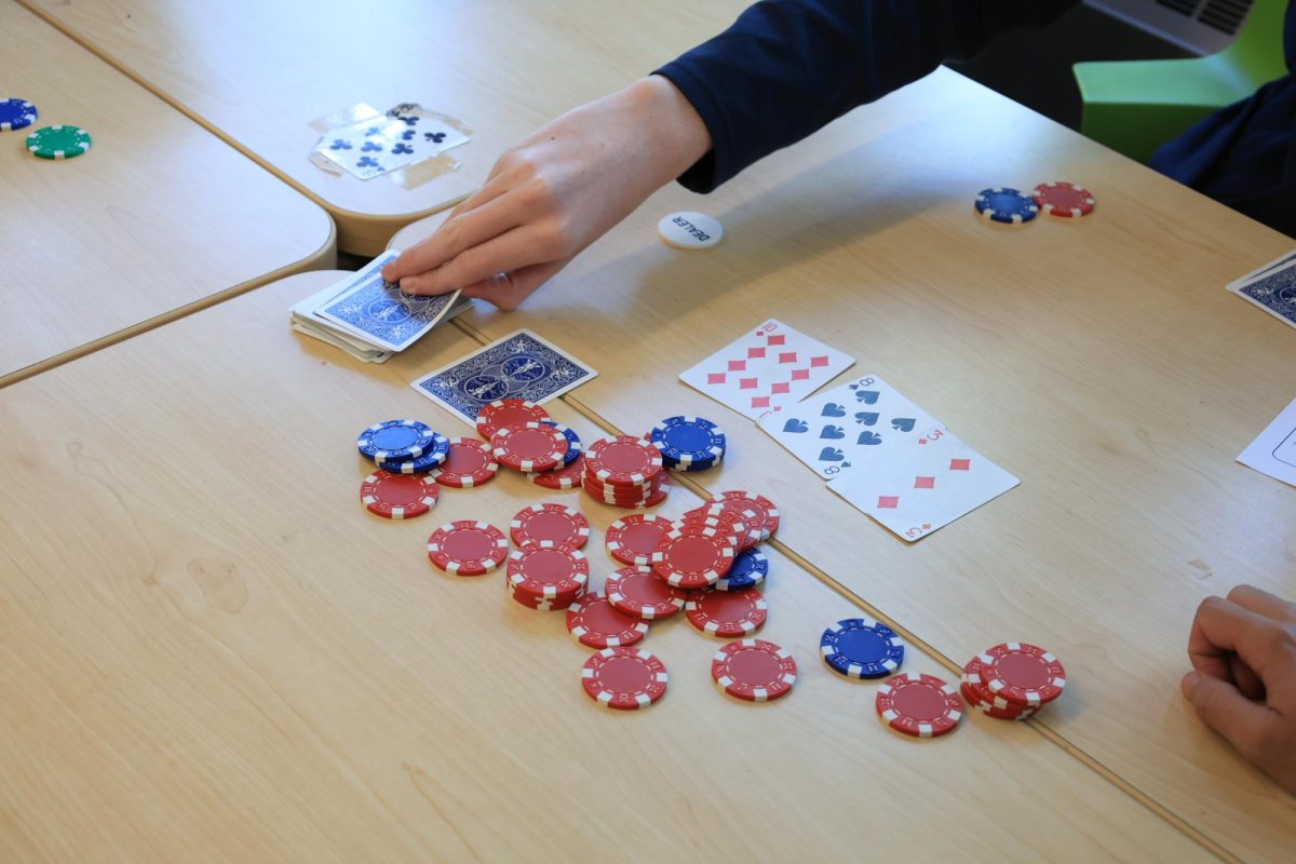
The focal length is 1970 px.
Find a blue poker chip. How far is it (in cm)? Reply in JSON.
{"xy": [862, 648], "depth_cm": 91.1}
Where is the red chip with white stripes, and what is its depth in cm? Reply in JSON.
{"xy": [550, 526], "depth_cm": 96.4}
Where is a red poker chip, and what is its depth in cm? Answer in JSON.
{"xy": [919, 705], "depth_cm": 88.9}
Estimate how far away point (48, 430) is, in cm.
99.1
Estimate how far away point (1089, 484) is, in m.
1.008
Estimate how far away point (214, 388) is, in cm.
102.7
